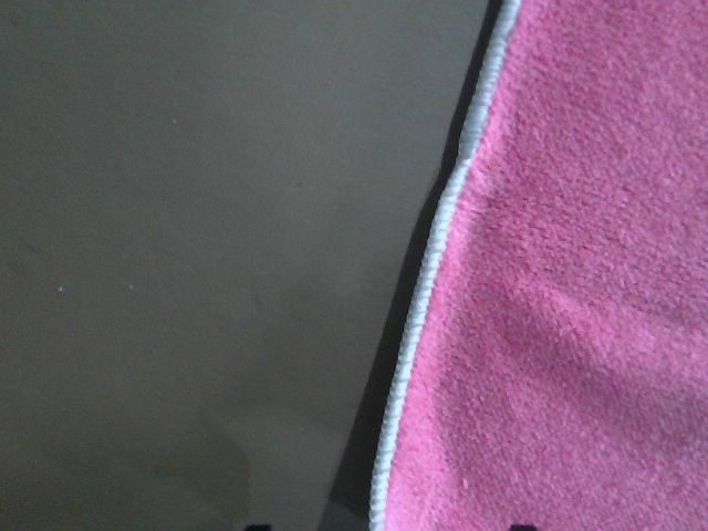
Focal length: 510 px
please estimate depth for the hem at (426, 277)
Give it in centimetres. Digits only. 16.7
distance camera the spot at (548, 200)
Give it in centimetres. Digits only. 16.9
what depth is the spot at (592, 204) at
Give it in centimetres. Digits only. 17.1
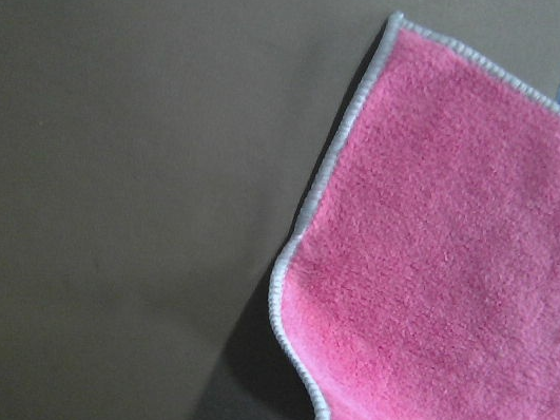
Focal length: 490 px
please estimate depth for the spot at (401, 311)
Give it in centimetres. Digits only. 22.8
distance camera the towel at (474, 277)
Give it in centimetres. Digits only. 23.6
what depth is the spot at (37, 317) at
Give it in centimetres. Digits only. 20.1
